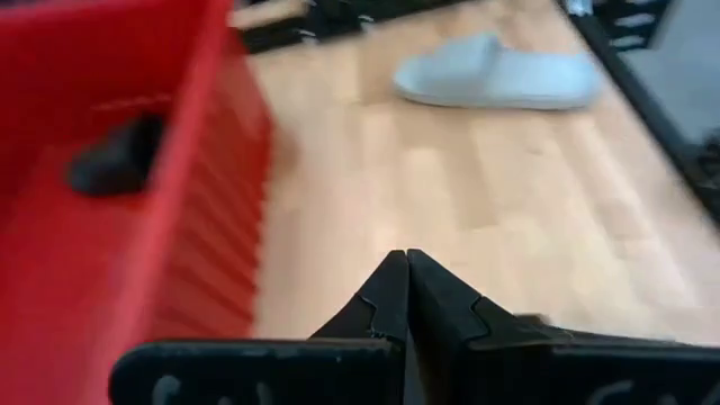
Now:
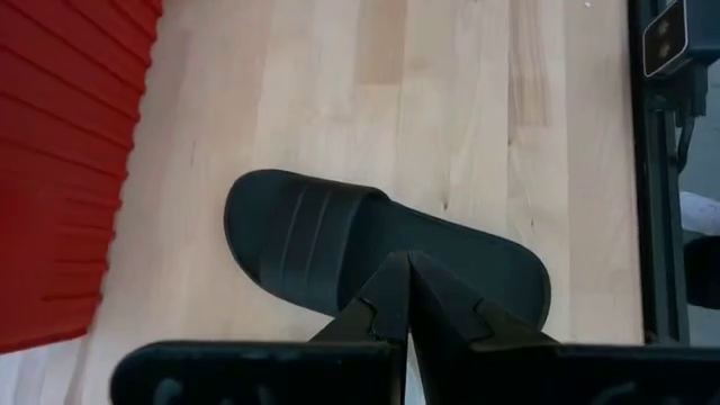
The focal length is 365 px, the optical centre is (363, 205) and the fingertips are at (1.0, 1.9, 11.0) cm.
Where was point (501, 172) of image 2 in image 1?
[623, 282]
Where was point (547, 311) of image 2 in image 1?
out of view
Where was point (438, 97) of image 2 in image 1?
[540, 230]
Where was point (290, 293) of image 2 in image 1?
out of view
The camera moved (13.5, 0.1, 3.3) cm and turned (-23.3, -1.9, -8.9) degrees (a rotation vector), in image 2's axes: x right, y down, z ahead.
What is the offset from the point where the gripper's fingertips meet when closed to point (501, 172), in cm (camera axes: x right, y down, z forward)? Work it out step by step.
In image 1: (623, 282)
Lens distortion: small
Without the rotation = (623, 282) rotated by (23.3, 1.9, 8.9) degrees = (632, 173)
Parallax in x = 632 - 501 = 131 px
Pixels from centre = 632 - 363 = 269 px
Depth = (focal length · move right - pixels from centre · move ahead) / parallax = (365 · 13.5 - 269 · 3.3) / 131 = (4927.5 - 887.7) / 131 = 4039.8 / 131 = 30.8 cm
Right of the camera = (x - centre x) · depth / focal length = (501 - 363) · 30.8 / 365 = 11.6 cm
Down from the camera = (y - centre y) · depth / focal length = (172 - 205) · 30.8 / 365 = -2.8 cm
From the fingertips = (right, down, depth) - fingertips = (11.6, -2.8, 30.8) - (1.0, 1.9, 11.0) = (10.6, -4.7, 19.8) cm
Between the fingers? no
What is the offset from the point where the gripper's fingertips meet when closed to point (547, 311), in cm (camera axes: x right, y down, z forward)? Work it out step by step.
In image 1: out of view, so can't triangulate
Depth ≈ 24.6 cm
Right of the camera = (x - centre x) · depth / focal length = (547 - 363) · 24.6 / 365 = 12.4 cm
Down from the camera = (y - centre y) · depth / focal length = (311 - 205) · 24.6 / 365 = 7.1 cm
From the fingertips = (right, down, depth) - fingertips = (12.4, 7.1, 24.6) - (1.0, 1.9, 11.0) = (11.4, 5.2, 13.6) cm
Between the fingers? no
